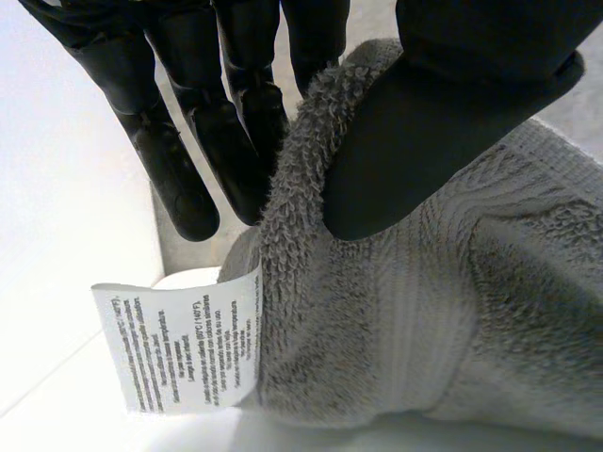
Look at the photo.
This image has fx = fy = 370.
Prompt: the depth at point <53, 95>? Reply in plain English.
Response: I'd say 43.0 cm.

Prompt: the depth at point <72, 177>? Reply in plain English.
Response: I'd say 45.8 cm.

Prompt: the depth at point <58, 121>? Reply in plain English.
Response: I'd say 43.9 cm.

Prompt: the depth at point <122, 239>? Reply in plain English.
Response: I'd say 54.6 cm.

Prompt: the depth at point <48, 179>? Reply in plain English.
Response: I'd say 42.6 cm.

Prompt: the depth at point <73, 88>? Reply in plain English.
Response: I'd say 46.2 cm.

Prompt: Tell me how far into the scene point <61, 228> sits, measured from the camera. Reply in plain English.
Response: Its depth is about 44.3 cm.

